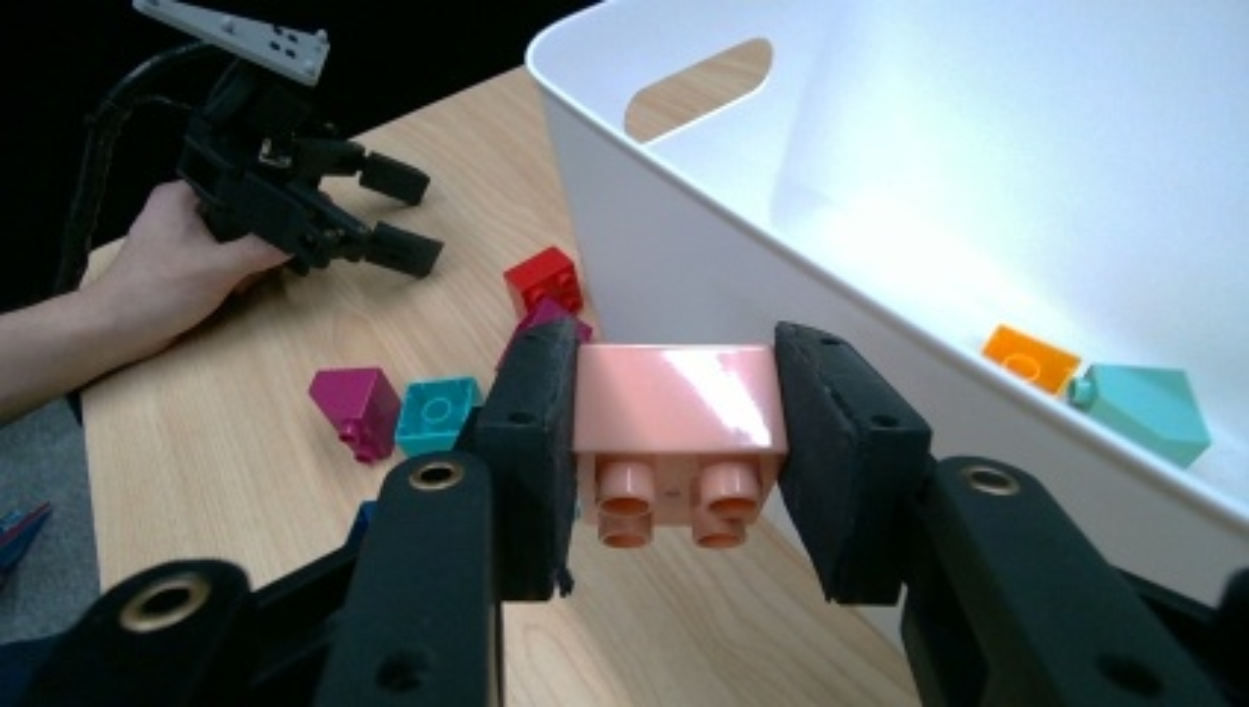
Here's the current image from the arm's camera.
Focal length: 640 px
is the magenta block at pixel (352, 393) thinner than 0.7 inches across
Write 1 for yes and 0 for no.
0
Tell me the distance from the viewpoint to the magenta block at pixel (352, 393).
11.1 inches
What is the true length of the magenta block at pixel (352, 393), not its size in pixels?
1.8 inches
